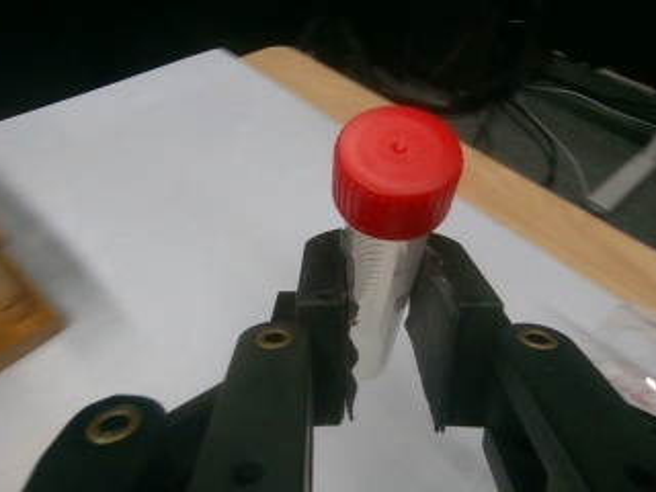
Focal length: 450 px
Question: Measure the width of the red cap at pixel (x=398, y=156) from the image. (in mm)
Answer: Best guess: 16 millimeters.

